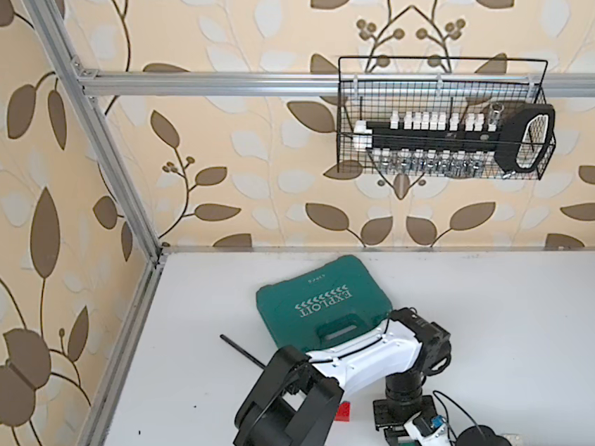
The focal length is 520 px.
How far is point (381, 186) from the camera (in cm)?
112.5
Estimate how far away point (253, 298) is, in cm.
108.1
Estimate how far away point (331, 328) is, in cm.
104.4
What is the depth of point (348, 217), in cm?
119.8
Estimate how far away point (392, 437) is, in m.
0.82
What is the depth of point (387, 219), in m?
1.20
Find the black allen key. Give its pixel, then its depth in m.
(258, 362), 1.035 m
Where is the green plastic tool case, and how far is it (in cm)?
(329, 304), 106.5 cm
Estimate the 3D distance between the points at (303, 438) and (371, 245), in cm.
76.6
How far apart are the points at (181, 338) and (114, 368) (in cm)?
15.7
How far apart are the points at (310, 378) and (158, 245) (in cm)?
83.3
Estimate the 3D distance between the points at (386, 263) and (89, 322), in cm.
64.1
